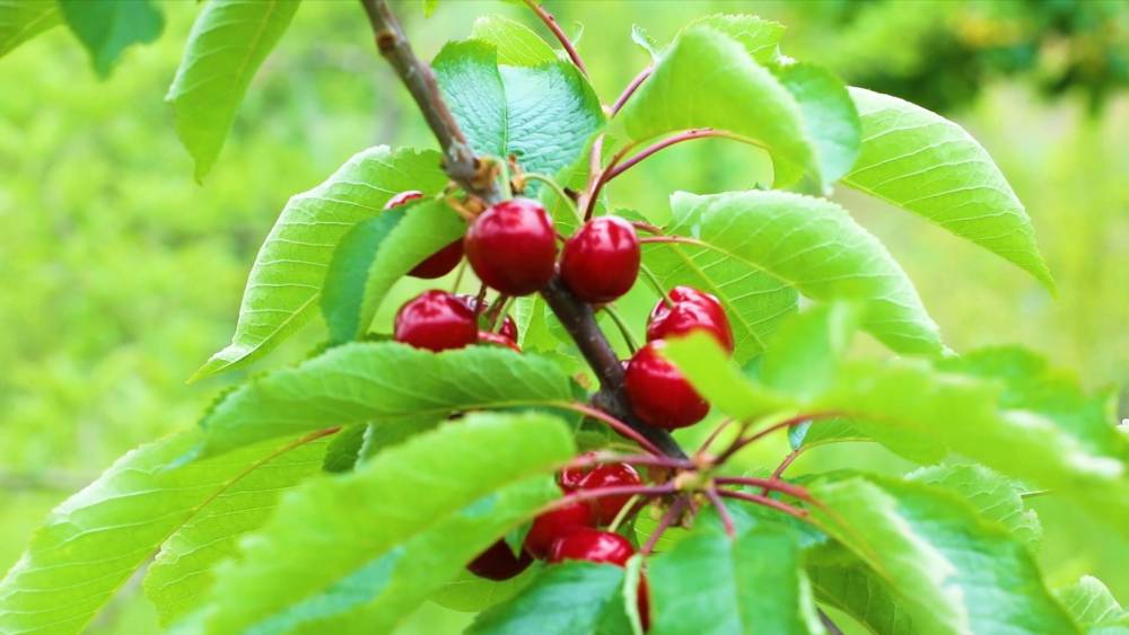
Give the depth of the green leaf at pixel (x=381, y=389) relative to the camera. No need to be exact.
38 cm or so.
Checking: how far is the red stem at pixel (x=613, y=425) from my camera right now? No need to be exact.
41 cm, roughly.
What's the straight distance from the point at (x=369, y=532) over to the green leaf at pixel (x=381, y=389)? No need to be exact.
I get 5 cm.
What is the depth value of the red cherry at pixel (x=513, y=247)? No need to be exact.
Maybe 39 cm.
